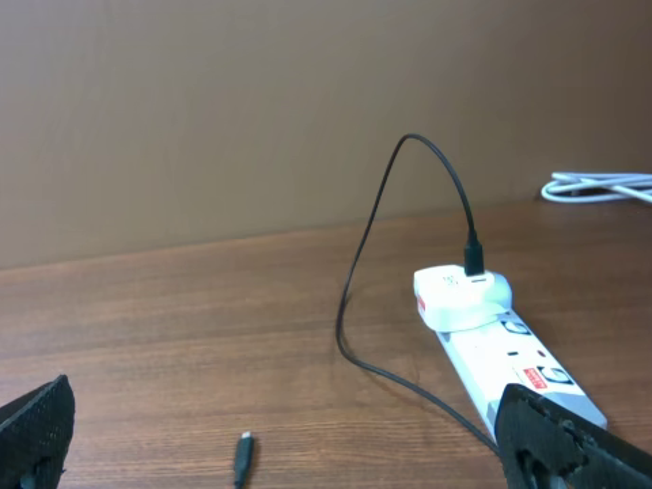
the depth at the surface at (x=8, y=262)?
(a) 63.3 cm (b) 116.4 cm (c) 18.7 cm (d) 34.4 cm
a

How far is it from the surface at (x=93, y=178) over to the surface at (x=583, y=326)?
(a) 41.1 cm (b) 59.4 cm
b

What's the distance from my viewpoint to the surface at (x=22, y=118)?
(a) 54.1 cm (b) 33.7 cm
a

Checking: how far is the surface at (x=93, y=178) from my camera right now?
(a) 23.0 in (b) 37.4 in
a

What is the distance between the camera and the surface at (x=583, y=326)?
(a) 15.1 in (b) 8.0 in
a

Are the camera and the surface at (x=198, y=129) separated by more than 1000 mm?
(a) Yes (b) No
b

